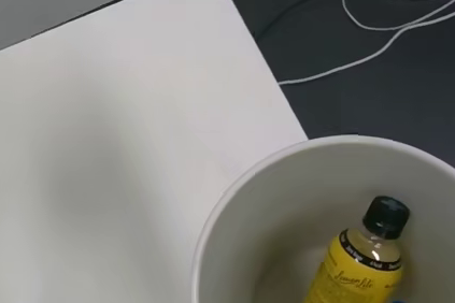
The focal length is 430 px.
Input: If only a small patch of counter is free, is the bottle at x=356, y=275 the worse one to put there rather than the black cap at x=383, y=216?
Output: Yes.
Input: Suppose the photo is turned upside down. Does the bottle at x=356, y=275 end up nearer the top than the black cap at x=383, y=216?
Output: Yes.
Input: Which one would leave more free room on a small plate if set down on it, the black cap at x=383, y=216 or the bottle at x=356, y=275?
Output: The black cap.
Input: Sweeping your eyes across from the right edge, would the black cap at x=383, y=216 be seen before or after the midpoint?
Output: Before.
